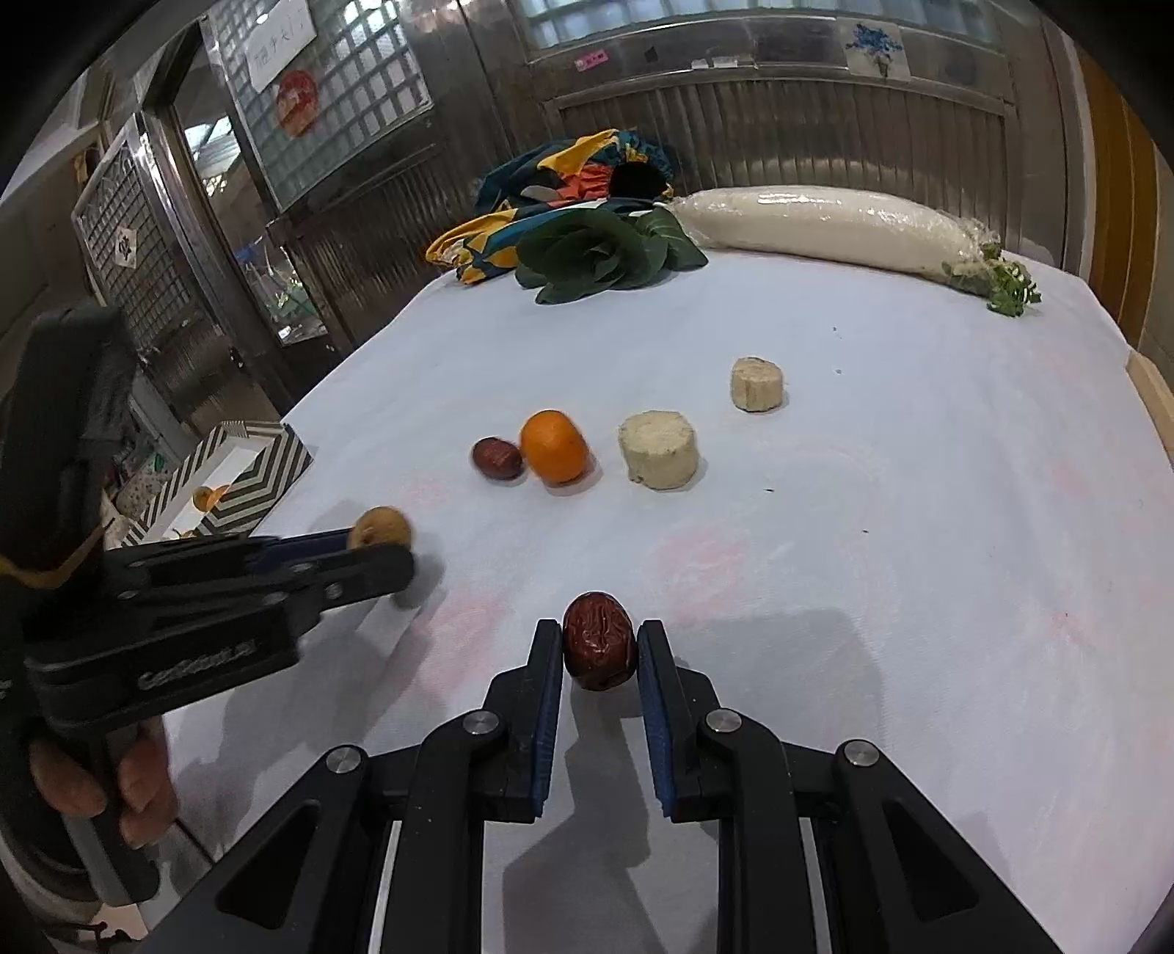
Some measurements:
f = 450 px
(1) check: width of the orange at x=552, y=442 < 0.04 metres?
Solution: Yes
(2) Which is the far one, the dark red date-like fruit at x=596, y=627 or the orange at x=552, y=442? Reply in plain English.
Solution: In terms of distance to the camera, between the dark red date-like fruit at x=596, y=627 and the orange at x=552, y=442 the larger belongs to the orange.
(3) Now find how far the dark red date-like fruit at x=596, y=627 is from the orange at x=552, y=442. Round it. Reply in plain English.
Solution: From the orange at x=552, y=442 to the dark red date-like fruit at x=596, y=627 it is 0.09 metres.
